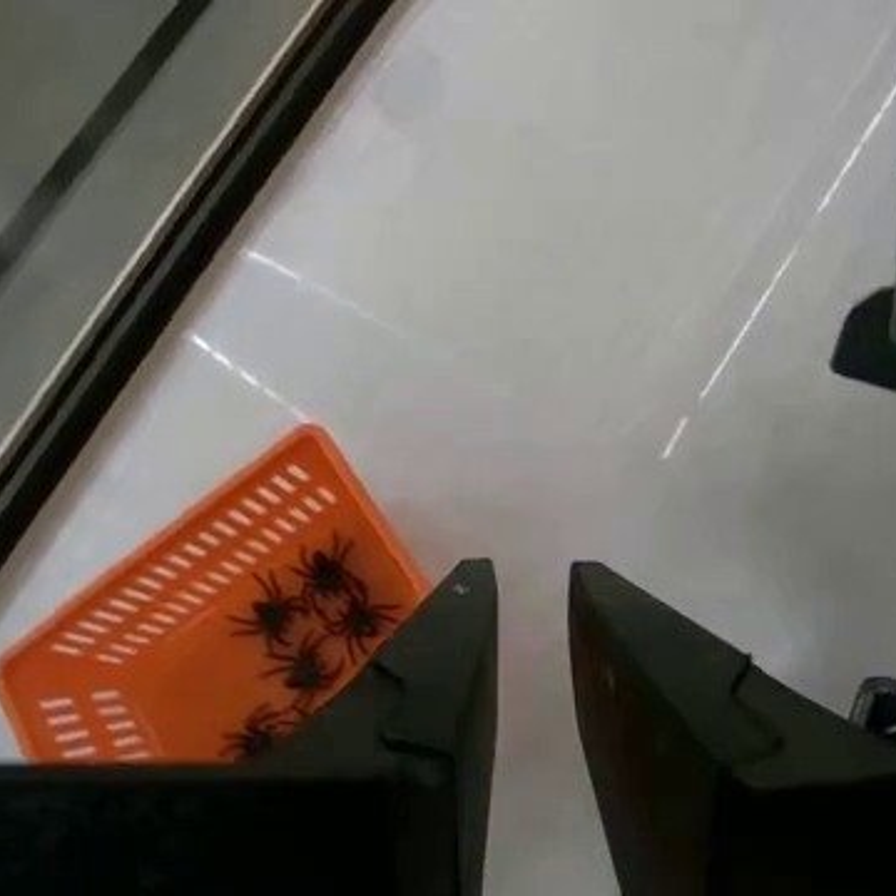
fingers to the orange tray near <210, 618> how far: 0.256 m
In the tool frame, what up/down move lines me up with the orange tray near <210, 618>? 0.122 m down
